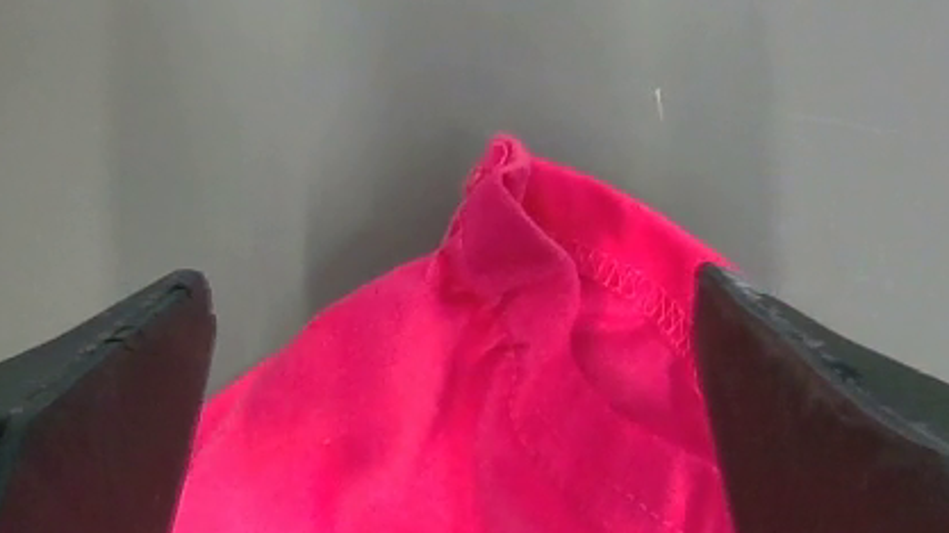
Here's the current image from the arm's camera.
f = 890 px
### In this image, is the red t-shirt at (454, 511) less than 0.1 m from the tips of the fingers? Answer yes or no.
yes

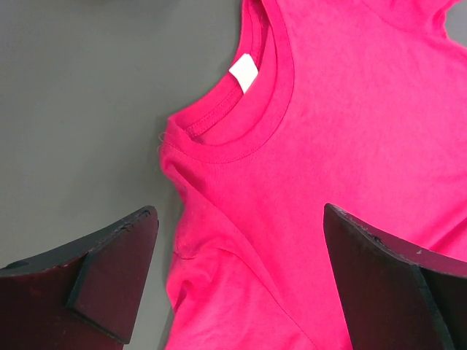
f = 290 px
### In this image, is the red cloth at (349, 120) less than 0.3 m from the tips of the fingers? Answer yes or no.
yes

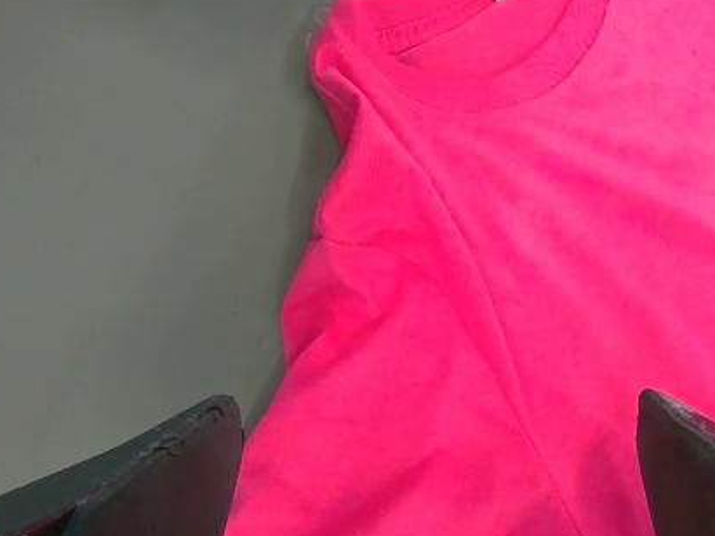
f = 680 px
### In this image, is the red cloth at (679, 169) less than 0.6 m from the tips of the fingers? Answer yes or no.
yes

